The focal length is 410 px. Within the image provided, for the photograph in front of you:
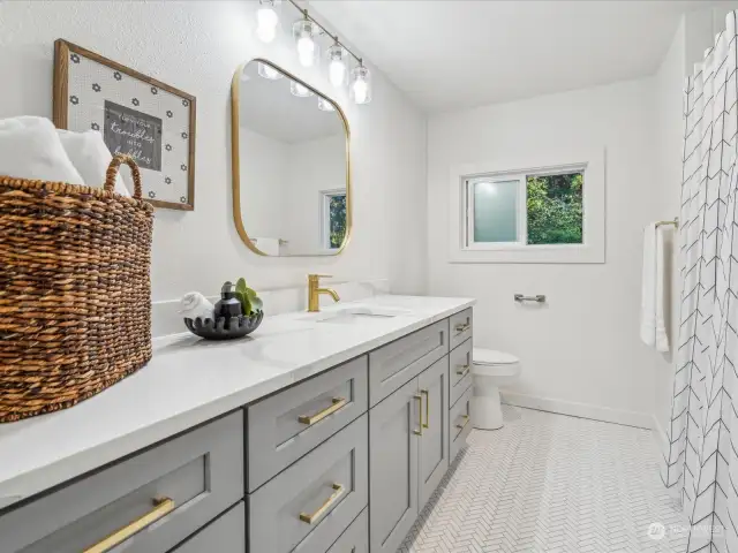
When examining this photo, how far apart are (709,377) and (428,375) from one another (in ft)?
3.34

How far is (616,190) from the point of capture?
2709mm

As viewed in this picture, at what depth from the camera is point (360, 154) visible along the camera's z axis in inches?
92.4

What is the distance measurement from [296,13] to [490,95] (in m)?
1.61

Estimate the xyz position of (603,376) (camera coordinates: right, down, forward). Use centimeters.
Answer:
(160, 68, 279)

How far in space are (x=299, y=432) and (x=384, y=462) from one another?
0.50 meters

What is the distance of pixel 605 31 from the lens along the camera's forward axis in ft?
7.04

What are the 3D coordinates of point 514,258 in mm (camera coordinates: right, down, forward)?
(1079, -132, 3018)

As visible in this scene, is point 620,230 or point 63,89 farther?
point 620,230

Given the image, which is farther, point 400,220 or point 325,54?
point 400,220

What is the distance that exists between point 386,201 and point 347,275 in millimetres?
668

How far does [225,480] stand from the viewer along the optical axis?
2.24ft

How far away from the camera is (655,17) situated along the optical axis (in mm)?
2014

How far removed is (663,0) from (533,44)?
59cm

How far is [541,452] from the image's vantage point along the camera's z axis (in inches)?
91.6

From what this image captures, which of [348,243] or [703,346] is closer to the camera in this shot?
[703,346]

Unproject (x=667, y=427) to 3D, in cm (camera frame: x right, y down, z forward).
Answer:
(155, 79, 212)

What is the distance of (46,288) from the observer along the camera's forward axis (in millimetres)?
581

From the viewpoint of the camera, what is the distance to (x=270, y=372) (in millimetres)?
802

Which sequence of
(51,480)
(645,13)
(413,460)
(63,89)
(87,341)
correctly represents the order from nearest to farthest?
(51,480)
(87,341)
(63,89)
(413,460)
(645,13)

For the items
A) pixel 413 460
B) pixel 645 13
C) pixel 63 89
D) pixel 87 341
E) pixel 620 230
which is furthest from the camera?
pixel 620 230

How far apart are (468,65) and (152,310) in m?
2.29

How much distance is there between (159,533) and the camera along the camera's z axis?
0.58 meters
